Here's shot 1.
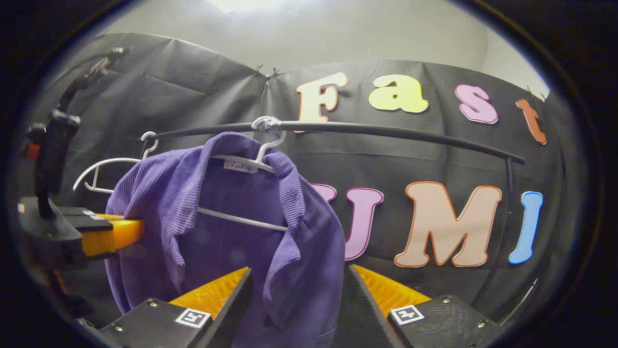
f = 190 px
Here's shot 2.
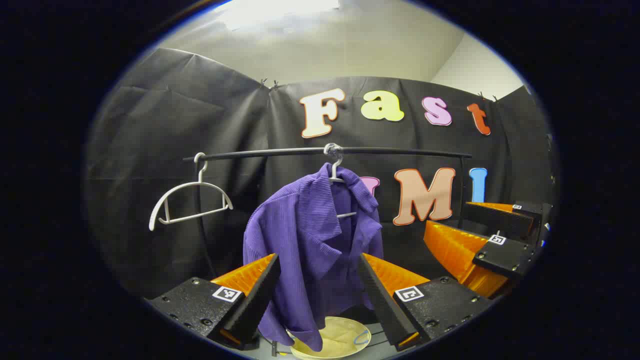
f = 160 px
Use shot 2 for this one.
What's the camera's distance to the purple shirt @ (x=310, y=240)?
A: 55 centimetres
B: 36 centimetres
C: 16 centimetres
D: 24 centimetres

D

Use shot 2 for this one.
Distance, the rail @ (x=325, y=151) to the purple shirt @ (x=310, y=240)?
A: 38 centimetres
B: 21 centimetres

B

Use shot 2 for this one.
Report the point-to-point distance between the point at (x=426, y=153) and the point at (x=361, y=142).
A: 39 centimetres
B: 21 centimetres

A

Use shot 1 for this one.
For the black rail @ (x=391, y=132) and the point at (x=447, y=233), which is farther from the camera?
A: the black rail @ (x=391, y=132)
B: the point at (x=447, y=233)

B

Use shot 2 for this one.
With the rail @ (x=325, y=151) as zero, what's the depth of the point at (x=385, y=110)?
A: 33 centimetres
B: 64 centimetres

A

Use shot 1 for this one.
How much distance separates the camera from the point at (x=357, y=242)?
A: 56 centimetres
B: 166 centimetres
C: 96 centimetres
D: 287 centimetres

A

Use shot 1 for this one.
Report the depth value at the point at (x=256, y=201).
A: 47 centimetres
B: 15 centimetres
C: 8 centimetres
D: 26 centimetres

D

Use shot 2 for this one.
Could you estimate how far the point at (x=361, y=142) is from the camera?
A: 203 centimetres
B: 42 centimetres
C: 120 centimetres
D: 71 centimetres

D

